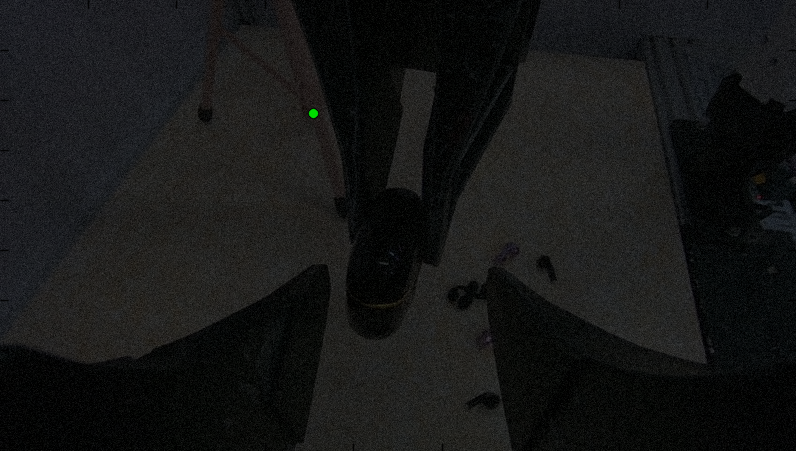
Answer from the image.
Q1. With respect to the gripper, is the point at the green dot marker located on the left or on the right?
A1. left

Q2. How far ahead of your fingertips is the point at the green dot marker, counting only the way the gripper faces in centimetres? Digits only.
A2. 28.7

